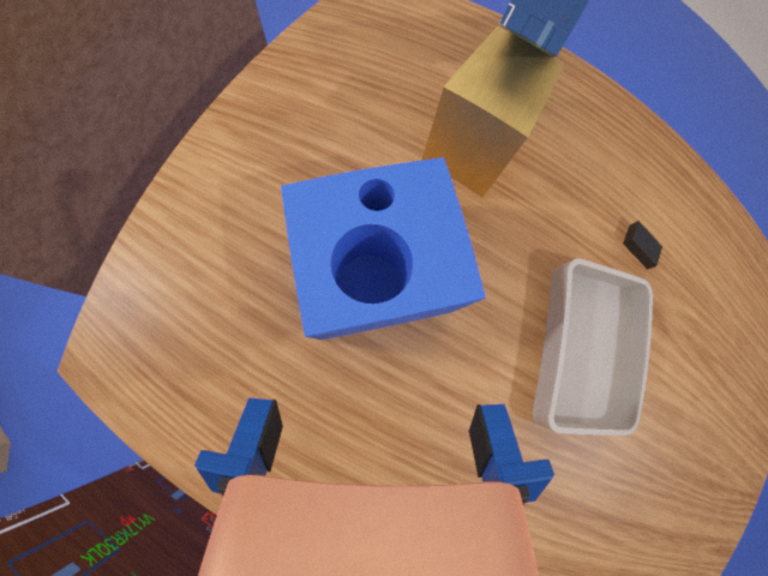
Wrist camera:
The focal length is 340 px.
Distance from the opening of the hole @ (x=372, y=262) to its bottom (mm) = 67
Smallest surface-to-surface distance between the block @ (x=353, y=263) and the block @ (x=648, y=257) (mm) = 207
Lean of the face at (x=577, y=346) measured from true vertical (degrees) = 90
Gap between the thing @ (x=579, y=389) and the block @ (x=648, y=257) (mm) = 36
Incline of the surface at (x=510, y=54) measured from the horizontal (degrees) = 0
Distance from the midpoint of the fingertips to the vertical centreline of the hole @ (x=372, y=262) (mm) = 80
